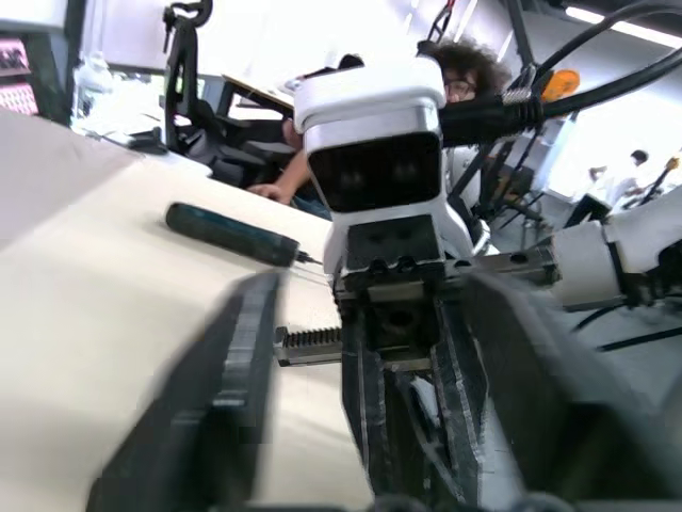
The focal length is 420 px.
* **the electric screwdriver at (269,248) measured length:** 19.3 cm
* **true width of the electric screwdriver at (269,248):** 3.8 cm
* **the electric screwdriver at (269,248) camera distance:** 52.8 cm
